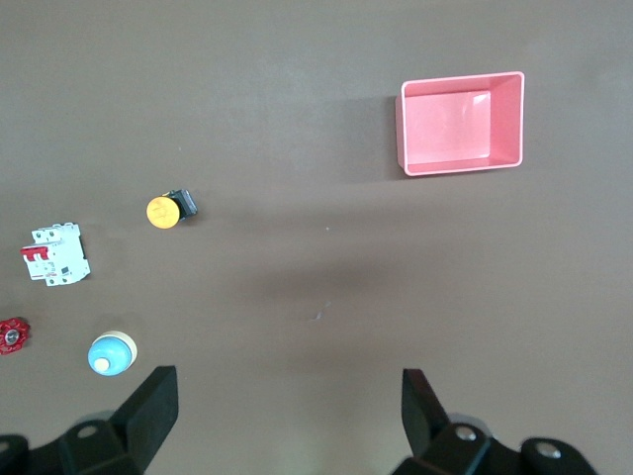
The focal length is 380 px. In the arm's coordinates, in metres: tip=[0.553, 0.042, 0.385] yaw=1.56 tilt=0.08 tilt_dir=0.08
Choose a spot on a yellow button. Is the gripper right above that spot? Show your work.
Yellow button: at (166, 211)
Going straight down, the gripper lands at: (306, 228)
Gap right in the image ≈ -0.166 m
Gap up in the image ≈ 0.037 m
Image right, in the arm's axes = (cos(yaw), sin(yaw)) = (cos(1.56), sin(1.56)) = (0.011, 1.000)
Image up, in the arm's axes = (-sin(yaw), cos(yaw)) = (-1.000, 0.011)
Move = gap right × image right + gap up × image up = -0.166 × (0.011, 1.000) + 0.037 × (-1.000, 0.011) = (-0.039, -0.166) m
Target = tip + move = (0.553, 0.042) + (-0.039, -0.166) = (0.514, -0.124) m
Length of the move = √((-0.039)² + (-0.166)²) = 0.171 m
Lined up (within 0.02 m)? 0.171 ≥ 0.02, so no
